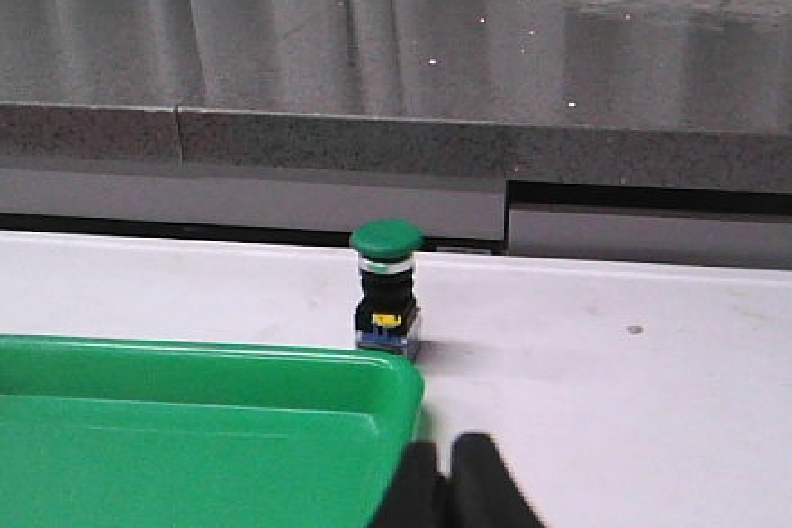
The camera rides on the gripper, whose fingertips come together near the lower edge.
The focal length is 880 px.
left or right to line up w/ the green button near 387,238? Left.
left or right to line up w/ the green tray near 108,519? Left.
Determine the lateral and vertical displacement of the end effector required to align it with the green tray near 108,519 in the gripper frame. Left 0.143 m / down 0.161 m.
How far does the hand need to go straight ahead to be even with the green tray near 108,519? 0.217 m.
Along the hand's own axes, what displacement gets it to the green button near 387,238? Left 0.030 m / down 0.076 m / forward 0.335 m.
